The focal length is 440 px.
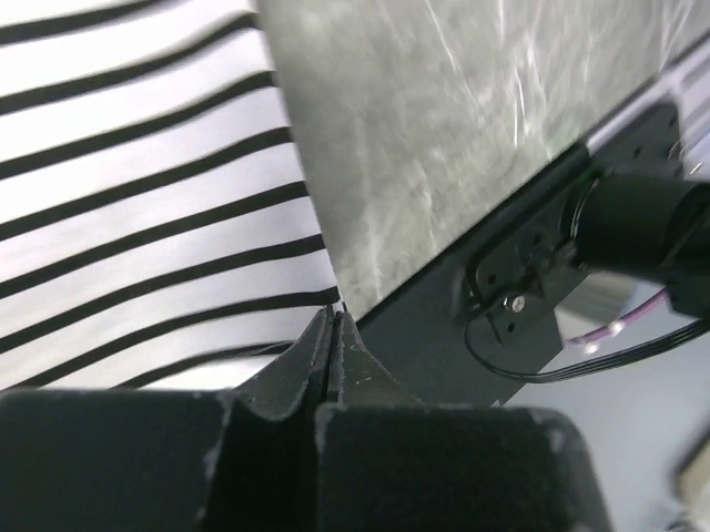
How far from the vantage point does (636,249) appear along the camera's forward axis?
0.770 feet

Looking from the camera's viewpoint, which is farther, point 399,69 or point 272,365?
point 399,69

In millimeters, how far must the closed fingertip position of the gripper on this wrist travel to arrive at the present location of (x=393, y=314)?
92

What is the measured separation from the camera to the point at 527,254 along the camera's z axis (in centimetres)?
26.1

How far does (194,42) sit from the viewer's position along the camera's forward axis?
0.156 meters

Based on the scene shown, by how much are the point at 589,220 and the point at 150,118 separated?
0.786 feet

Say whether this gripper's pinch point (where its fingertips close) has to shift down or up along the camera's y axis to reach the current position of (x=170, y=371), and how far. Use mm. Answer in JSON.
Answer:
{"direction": "down", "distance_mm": 27}

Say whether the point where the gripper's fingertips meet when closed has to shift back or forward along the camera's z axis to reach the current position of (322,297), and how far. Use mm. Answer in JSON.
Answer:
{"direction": "forward", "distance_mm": 58}

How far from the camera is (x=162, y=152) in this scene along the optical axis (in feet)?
0.532

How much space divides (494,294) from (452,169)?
0.261ft

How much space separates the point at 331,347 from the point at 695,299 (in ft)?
0.658

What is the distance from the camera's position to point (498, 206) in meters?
0.258

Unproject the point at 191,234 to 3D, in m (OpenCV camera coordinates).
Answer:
(-0.066, -0.014, 0.176)

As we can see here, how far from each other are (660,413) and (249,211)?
0.458 metres

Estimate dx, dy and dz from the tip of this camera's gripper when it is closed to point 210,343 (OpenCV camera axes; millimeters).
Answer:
(-57, 15, 43)

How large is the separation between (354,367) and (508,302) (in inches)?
7.58

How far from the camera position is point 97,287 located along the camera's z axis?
0.547 ft

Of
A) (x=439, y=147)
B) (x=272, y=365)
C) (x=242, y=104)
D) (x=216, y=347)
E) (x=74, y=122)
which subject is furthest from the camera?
(x=439, y=147)

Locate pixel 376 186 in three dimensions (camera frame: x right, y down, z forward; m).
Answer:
(0.011, -0.040, 0.213)

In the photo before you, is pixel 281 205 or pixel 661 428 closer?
pixel 281 205

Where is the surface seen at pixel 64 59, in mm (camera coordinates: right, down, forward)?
(-96, -70, 143)

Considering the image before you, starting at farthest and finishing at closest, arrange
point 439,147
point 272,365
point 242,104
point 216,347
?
point 439,147 → point 216,347 → point 242,104 → point 272,365

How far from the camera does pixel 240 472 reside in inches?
1.63

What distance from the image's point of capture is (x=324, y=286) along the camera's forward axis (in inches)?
8.14

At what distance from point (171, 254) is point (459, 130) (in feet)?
0.508

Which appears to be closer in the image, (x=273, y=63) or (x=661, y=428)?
(x=273, y=63)

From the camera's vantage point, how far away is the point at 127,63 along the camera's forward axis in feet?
0.491
